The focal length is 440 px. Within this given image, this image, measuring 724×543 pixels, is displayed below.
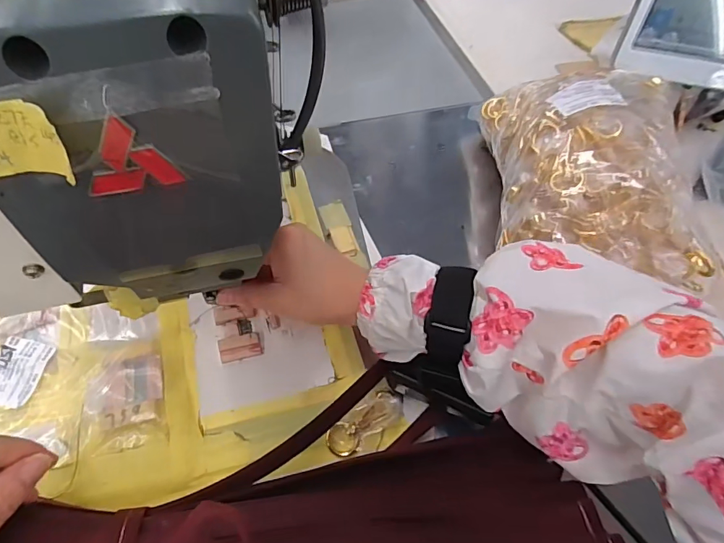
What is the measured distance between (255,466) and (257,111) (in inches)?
7.90

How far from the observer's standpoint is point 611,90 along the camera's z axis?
1.221 feet

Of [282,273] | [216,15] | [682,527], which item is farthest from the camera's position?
[282,273]

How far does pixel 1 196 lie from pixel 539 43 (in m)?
0.661

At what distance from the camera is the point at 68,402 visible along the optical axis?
29.1 centimetres

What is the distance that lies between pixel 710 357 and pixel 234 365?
0.276m

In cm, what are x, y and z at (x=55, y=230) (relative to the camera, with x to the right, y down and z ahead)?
(-12.5, -1.7, 16.6)

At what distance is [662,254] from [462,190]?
0.595ft

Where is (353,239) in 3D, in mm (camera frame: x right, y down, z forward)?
(-9, -29, 393)

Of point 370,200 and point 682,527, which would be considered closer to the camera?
point 682,527

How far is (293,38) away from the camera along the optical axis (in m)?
0.584

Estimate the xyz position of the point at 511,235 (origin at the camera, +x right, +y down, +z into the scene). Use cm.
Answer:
(11.3, -2.7, 35.3)

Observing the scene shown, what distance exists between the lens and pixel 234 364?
1.065ft

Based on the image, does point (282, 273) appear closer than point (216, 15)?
No

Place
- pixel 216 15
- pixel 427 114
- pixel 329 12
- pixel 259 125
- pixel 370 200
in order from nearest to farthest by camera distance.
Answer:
pixel 216 15 < pixel 259 125 < pixel 370 200 < pixel 427 114 < pixel 329 12

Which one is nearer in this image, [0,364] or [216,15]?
[216,15]

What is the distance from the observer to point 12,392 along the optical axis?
0.295m

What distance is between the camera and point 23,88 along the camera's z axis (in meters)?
0.124

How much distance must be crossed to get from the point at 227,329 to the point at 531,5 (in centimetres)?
66.5

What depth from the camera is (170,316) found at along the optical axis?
13.36 inches

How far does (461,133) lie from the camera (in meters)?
0.482

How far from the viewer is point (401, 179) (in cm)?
44.8

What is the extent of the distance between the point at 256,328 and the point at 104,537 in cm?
16.8
